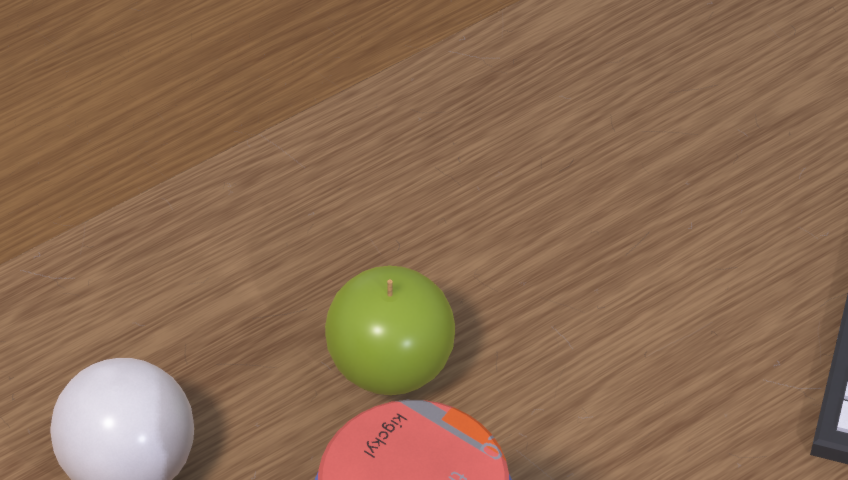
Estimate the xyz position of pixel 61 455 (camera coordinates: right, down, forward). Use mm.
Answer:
(-167, 99, 1054)

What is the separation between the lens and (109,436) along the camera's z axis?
1038mm

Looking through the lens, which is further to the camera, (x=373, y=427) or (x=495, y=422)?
(x=495, y=422)

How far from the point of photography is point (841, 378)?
1.12 metres

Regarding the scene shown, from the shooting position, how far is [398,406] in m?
0.97

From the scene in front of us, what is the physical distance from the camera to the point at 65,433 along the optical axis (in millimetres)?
1047

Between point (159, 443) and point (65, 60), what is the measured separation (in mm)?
1273

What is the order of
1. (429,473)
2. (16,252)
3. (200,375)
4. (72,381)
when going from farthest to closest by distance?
(16,252), (200,375), (72,381), (429,473)

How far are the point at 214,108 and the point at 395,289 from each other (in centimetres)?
116.3

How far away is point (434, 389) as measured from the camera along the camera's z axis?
112.7 cm

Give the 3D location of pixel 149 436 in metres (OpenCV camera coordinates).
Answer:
(-0.125, 0.090, 1.042)

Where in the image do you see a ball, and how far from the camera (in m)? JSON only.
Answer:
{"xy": [122, 423], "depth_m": 1.038}

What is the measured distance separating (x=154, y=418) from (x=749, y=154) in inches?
14.54

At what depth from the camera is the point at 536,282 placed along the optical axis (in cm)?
116.8

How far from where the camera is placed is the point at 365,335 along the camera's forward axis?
1.08 meters

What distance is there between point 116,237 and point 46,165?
1021mm

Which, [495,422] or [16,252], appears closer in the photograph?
[495,422]

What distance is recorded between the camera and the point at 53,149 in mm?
2195
